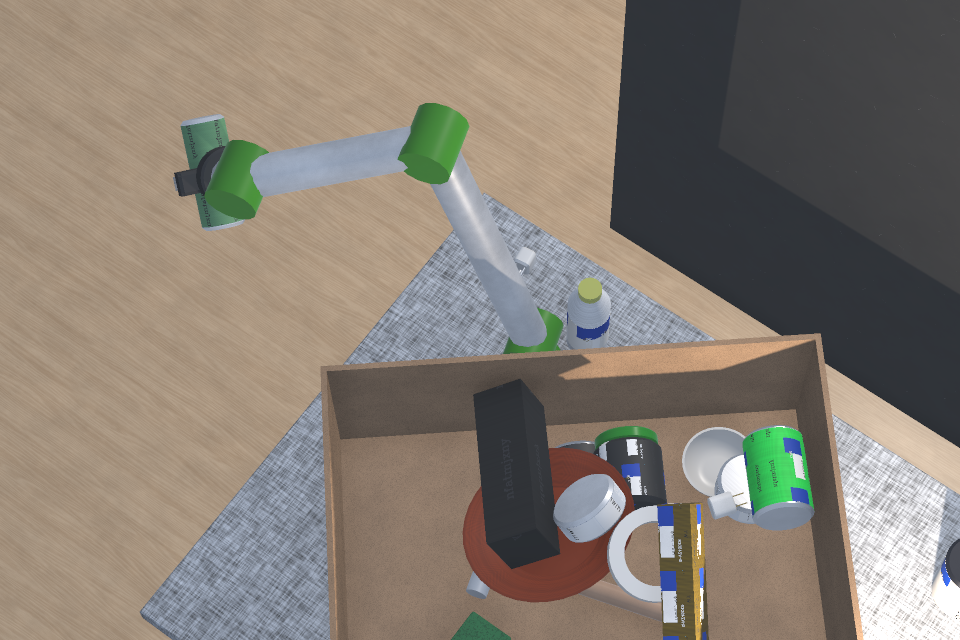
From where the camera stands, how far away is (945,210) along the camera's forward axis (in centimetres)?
302.5

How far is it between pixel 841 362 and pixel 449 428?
96.0 cm

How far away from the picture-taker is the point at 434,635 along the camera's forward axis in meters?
2.758

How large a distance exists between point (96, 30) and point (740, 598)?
1.748 meters

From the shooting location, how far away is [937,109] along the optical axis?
2844 mm

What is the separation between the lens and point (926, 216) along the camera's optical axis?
3.068 meters

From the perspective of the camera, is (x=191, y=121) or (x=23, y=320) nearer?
(x=191, y=121)

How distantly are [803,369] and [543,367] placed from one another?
0.327 m

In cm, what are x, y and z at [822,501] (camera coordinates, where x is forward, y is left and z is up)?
(270.7, -41.4, -21.9)

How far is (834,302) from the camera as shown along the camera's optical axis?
11.295 feet

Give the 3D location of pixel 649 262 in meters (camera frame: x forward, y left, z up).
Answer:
(3.716, -0.281, 0.095)

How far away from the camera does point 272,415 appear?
142.22 inches

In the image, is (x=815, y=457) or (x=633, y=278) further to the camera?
(x=633, y=278)

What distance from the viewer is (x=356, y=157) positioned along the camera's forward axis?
2434 mm

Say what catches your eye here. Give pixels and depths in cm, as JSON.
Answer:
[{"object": "can", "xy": [589, 508], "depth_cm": 262.3}]

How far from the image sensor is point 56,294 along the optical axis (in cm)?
371.2

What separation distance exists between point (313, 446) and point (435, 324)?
0.231 meters

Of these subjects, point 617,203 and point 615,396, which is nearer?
point 615,396
